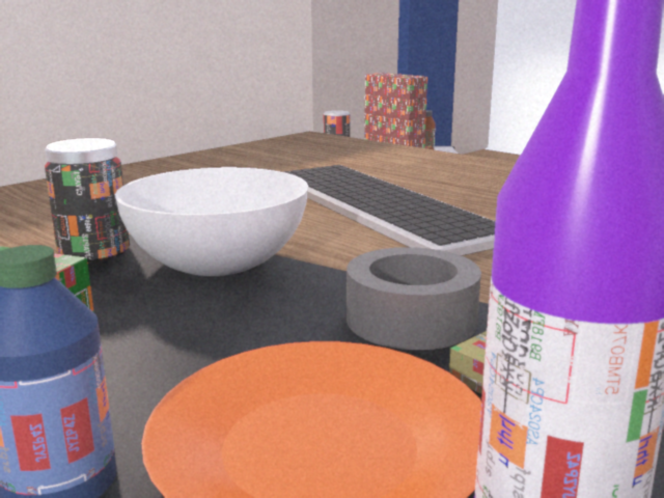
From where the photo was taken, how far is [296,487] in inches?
15.36

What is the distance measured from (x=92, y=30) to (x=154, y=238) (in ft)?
2.133

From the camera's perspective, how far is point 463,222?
840 mm

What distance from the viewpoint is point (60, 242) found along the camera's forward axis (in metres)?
0.746

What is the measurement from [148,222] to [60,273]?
0.368ft

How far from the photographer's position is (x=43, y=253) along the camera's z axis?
35.8 centimetres

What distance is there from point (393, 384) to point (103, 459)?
0.198 metres

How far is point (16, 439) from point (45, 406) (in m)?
0.025

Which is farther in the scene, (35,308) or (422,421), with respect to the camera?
(422,421)

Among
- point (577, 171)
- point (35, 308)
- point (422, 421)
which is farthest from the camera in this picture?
point (422, 421)

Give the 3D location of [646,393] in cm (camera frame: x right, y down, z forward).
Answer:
(12.2, 5.6, 26.6)

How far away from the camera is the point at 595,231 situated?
0.243m

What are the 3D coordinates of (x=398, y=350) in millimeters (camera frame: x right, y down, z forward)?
(54, 82, 555)

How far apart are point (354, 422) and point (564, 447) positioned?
0.197 metres

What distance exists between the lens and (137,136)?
1257 millimetres

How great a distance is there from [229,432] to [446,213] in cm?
51.0

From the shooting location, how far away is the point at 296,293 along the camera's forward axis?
2.192ft

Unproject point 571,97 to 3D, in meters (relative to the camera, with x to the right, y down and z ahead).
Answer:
(0.088, -0.056, 0.253)

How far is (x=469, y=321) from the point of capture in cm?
56.8

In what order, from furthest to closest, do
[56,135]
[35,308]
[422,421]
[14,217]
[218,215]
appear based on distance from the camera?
[56,135], [14,217], [218,215], [422,421], [35,308]

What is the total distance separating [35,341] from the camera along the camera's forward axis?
0.346 m

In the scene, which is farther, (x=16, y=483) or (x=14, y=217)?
(x=14, y=217)
